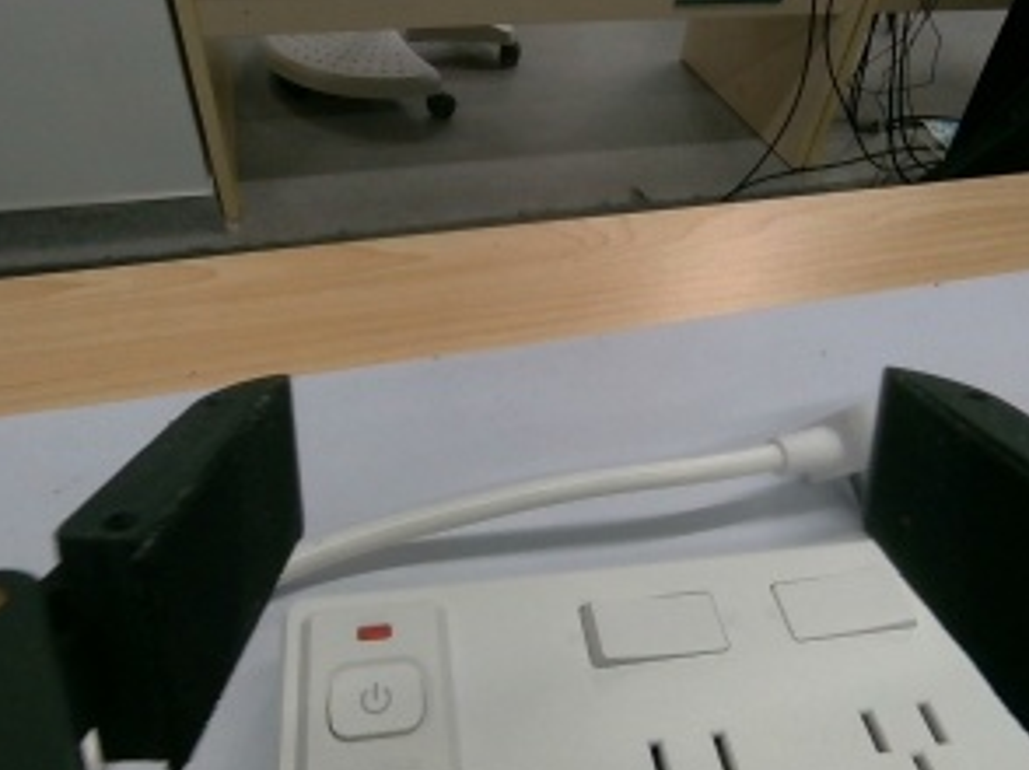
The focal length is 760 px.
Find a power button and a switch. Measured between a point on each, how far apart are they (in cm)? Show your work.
Power button: pixel (376, 694), depth ≈ 14.5 cm
Switch: pixel (659, 624), depth ≈ 16.1 cm
Gap across the image ≈ 5.8 cm
Depth gap = 16.1 - 14.5 = 1.6 cm
Distance = sqrt(gap across the image^2 + depth gap^2) = sqrt(5.8^2 + 1.6^2) = 6.0 cm
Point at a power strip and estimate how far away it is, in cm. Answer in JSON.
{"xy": [747, 673], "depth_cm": 15.6}
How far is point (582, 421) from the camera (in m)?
0.237
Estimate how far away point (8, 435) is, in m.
0.216
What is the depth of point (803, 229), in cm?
36.2
